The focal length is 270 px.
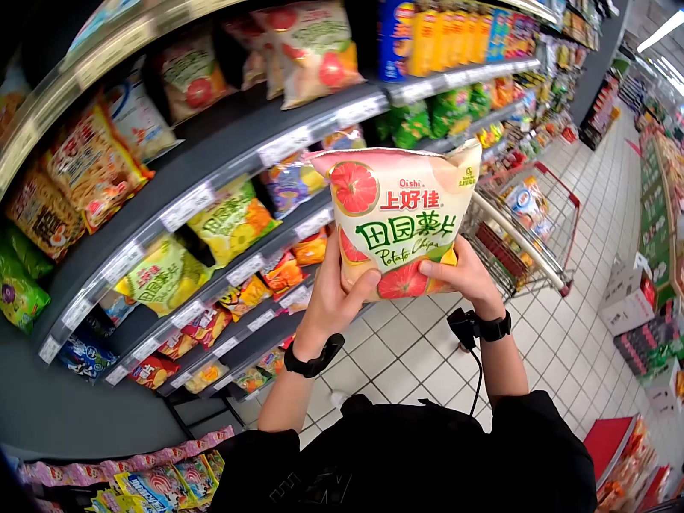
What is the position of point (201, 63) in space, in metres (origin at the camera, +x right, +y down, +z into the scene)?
(-0.302, -0.400, 0.384)

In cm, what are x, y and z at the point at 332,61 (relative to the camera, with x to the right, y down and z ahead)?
(-2.2, -34.7, 37.8)

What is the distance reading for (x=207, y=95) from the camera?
17.54 inches

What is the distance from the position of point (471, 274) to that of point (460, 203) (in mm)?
98

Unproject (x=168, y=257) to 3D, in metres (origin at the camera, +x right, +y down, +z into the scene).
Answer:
(-0.307, 0.002, 0.396)

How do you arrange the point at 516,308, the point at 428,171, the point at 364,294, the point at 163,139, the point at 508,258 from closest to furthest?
the point at 428,171, the point at 364,294, the point at 163,139, the point at 508,258, the point at 516,308

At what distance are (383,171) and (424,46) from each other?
432 millimetres

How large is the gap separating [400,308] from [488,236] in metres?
0.767

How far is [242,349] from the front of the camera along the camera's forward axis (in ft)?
3.088

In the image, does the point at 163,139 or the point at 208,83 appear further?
the point at 208,83

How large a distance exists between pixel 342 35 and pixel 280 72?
0.139m

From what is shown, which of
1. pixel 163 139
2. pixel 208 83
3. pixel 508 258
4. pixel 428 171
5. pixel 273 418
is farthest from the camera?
pixel 508 258

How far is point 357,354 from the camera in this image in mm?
1458

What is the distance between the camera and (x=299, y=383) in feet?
1.147

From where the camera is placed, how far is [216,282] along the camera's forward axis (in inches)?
21.77

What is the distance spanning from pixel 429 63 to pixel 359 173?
458 millimetres

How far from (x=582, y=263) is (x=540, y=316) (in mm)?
861

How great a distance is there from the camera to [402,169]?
23.2 centimetres

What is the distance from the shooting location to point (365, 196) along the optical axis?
0.239 m

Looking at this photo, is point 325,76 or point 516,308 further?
point 516,308

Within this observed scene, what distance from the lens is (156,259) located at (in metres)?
0.372

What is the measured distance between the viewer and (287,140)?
40.6cm
